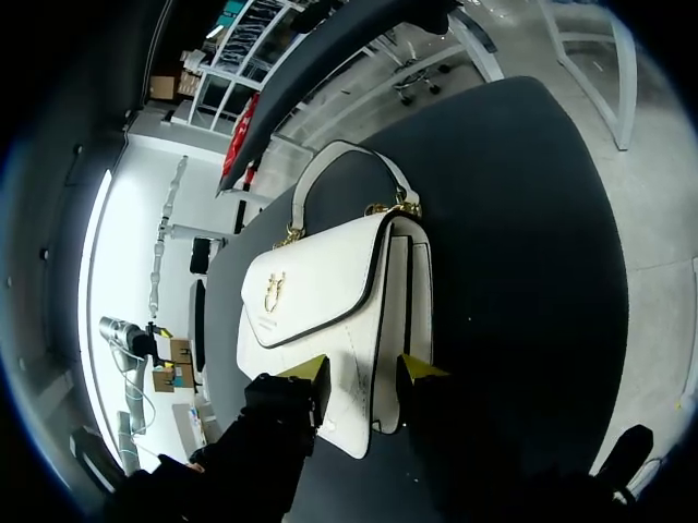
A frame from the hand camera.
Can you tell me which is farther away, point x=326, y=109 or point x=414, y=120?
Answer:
point x=326, y=109
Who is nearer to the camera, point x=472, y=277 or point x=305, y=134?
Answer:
point x=472, y=277
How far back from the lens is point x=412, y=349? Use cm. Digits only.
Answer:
12.4
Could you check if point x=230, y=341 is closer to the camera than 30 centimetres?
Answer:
No
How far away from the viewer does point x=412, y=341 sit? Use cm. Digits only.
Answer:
12.4
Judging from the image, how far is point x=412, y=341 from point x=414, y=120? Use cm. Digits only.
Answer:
18.1
